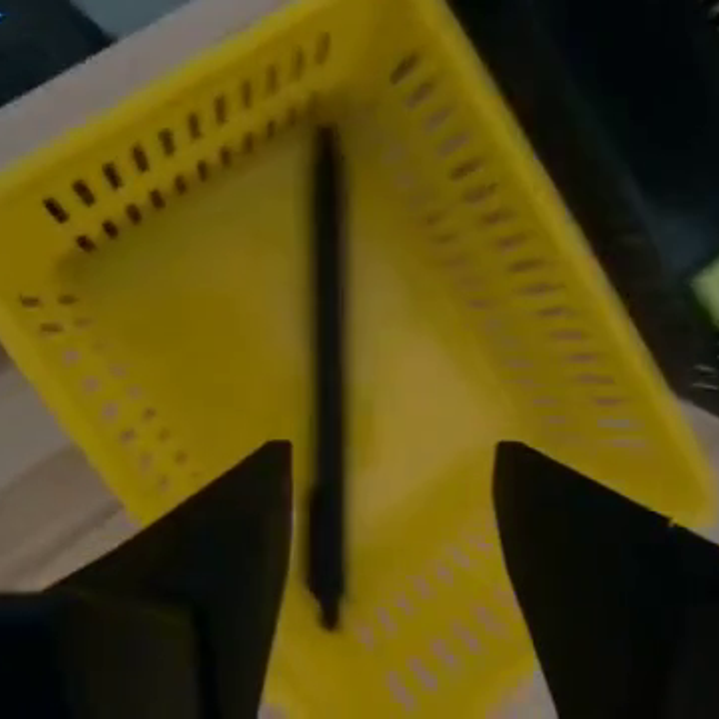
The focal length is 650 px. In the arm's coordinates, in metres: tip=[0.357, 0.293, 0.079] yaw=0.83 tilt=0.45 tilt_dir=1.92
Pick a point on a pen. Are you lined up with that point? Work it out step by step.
Pen: at (326, 360)
Where the gripper would land: (326, 445)
Offset right in the picture ≈ 0.000 m
Offset up in the picture ≈ 0.024 m
Picture right, in the arm's axes = (cos(yaw), sin(yaw)) = (cos(0.83), sin(0.83)) = (0.675, 0.738)
Picture up, in the arm's axes = (-sin(yaw), cos(yaw)) = (-0.738, 0.675)
Move = offset right × picture right + offset up × picture up = 0.000 × (0.675, 0.738) + 0.024 × (-0.738, 0.675) = (-0.018, 0.016) m
Target = tip + move = (0.357, 0.293) + (-0.018, 0.016) = (0.339, 0.309) m
Distance to move = √((-0.018)² + 0.016²) = 0.024 m
Lined up (within 0.02 m)? 0.024 ≥ 0.02, so no
